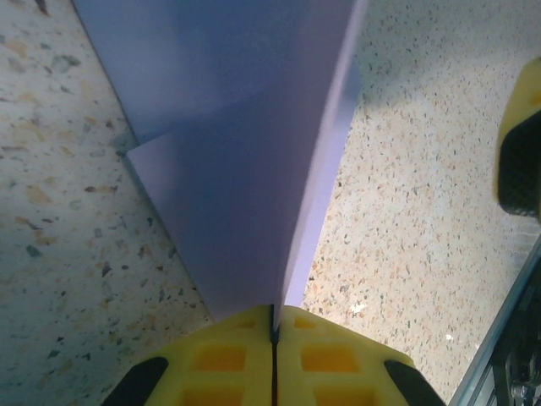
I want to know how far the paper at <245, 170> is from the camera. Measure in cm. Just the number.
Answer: 10.5
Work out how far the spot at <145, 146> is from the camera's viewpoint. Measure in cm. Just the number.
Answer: 8.4
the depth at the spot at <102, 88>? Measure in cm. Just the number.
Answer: 7.9
